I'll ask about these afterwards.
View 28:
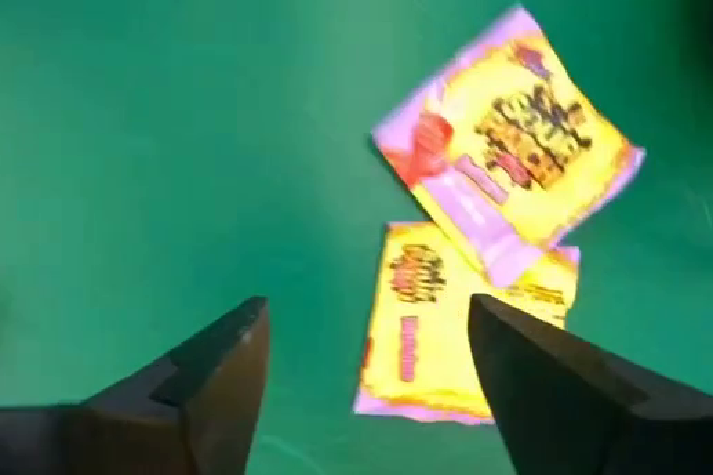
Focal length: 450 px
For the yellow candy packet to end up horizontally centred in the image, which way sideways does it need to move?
Left
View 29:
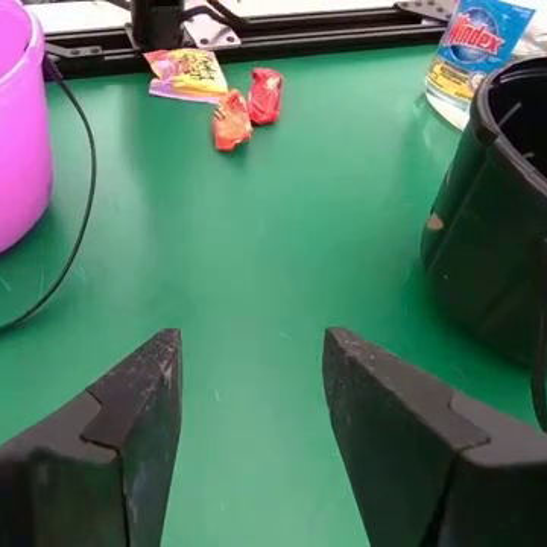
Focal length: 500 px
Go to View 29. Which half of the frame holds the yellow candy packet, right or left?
Left
